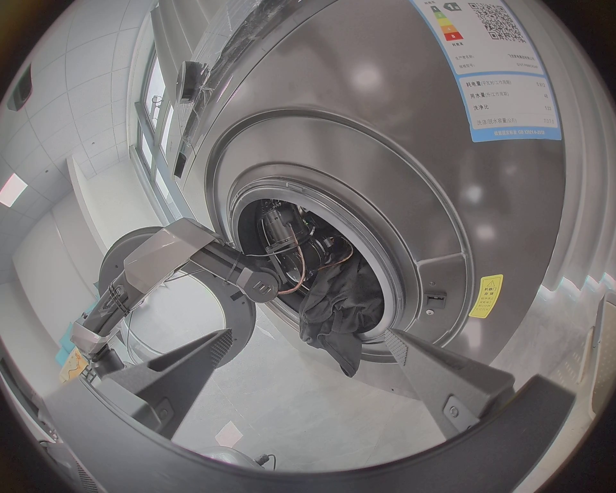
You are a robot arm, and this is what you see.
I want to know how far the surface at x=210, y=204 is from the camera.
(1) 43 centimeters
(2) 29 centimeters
2
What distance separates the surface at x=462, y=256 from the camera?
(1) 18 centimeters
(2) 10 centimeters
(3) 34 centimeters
2
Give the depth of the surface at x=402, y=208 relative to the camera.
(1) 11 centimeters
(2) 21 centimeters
1
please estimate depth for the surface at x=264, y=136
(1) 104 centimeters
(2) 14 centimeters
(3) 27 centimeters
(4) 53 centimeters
2
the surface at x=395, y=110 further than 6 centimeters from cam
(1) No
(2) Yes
2
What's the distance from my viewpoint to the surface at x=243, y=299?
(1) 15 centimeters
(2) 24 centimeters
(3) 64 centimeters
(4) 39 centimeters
4
